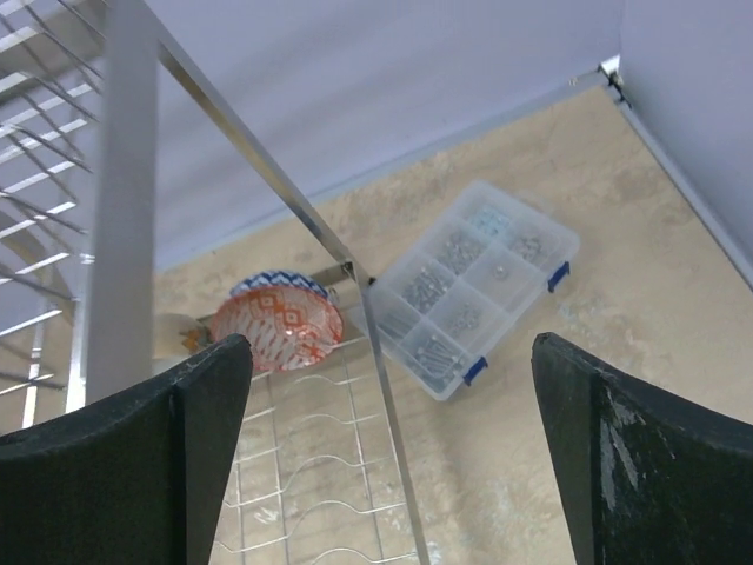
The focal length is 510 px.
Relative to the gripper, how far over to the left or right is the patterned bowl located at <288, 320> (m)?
Left by 0.107 metres.
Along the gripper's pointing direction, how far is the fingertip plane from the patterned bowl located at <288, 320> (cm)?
21.7 centimetres.
